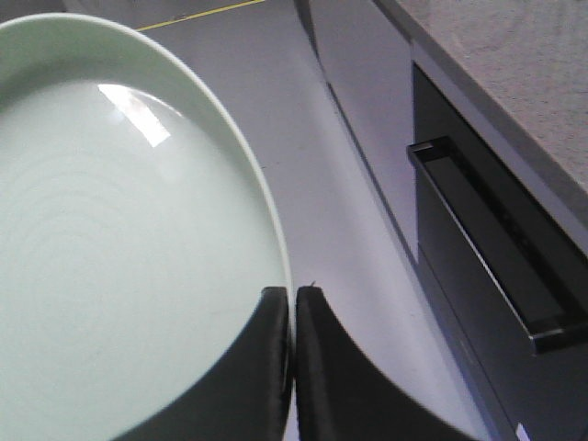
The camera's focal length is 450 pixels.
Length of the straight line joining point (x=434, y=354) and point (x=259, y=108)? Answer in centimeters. 151.5cm
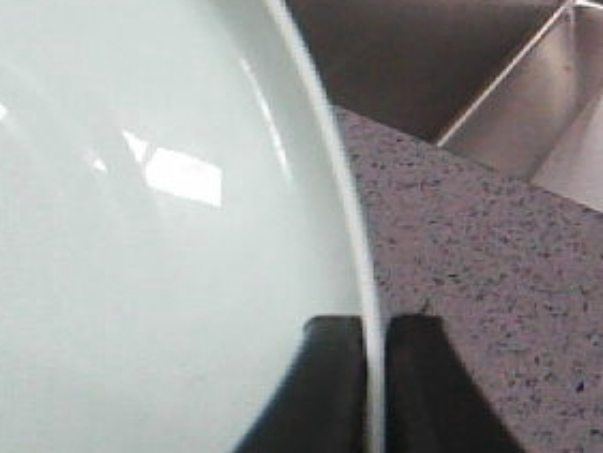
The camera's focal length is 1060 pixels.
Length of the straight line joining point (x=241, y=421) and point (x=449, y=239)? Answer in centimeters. 28.9cm
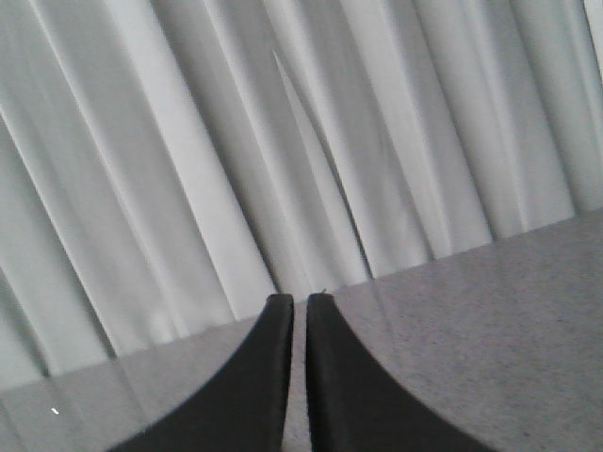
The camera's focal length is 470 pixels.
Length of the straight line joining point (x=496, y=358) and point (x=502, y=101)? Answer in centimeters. 43.2cm
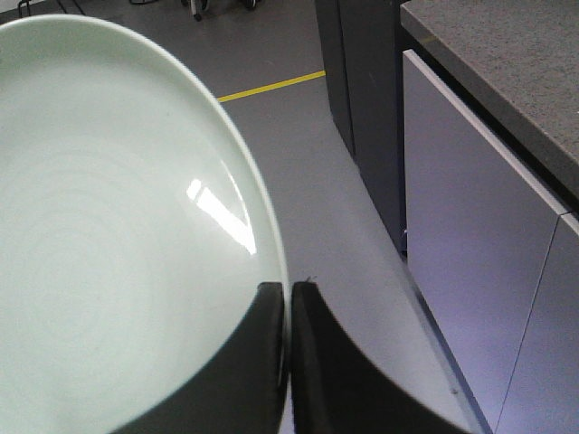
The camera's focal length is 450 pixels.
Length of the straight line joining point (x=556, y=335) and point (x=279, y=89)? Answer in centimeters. 204.7cm
